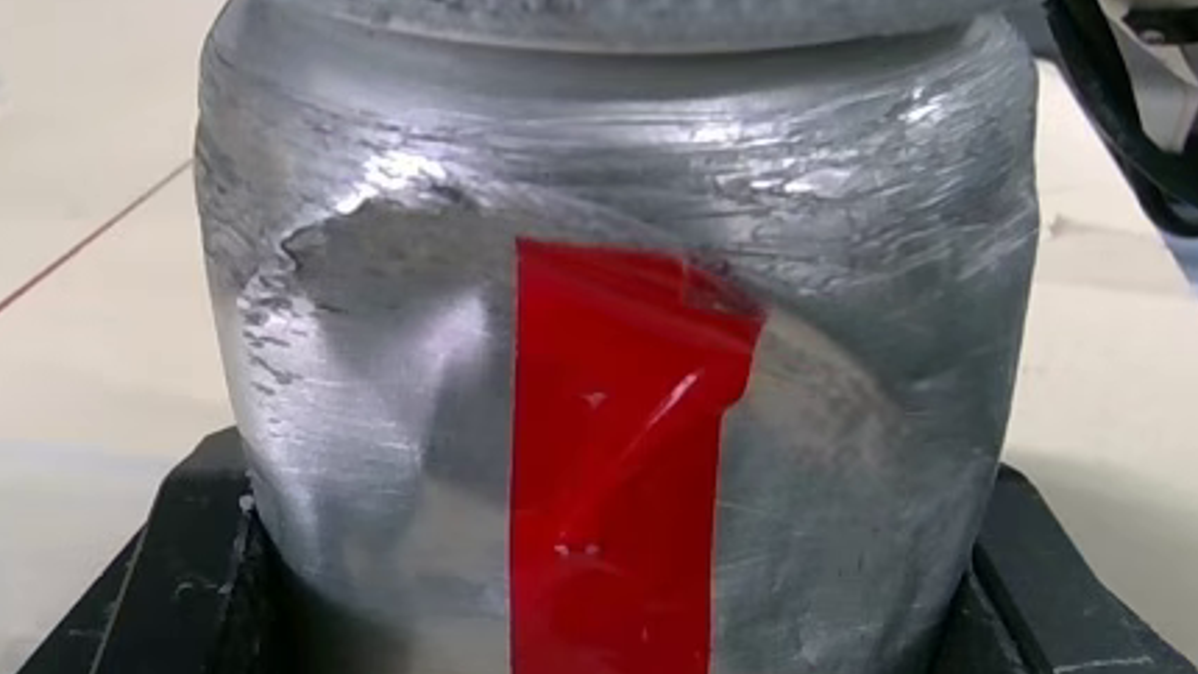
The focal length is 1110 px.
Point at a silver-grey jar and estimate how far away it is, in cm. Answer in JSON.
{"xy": [625, 382], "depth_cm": 5.7}
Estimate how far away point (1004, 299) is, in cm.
6.1
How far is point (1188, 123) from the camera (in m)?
0.242
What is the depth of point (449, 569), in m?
0.063
